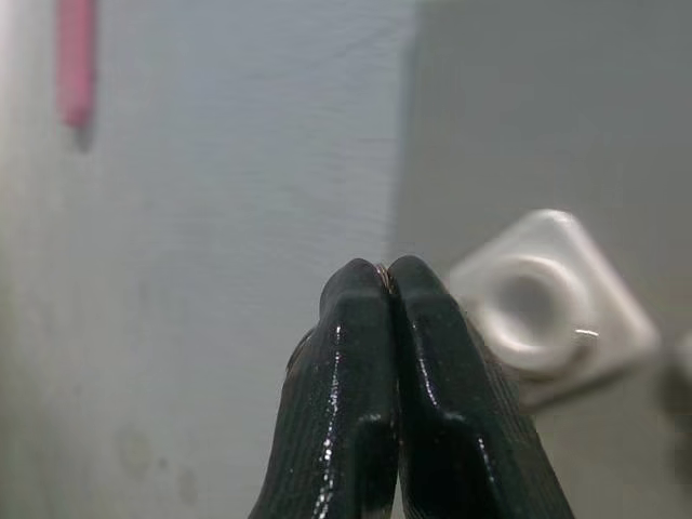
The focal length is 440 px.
| sensor-to-point column 506, row 269 distance | 5 inches |
| distance camera to point column 639, row 333 | 4 inches |
| point column 366, row 64 camera depth | 7 inches |
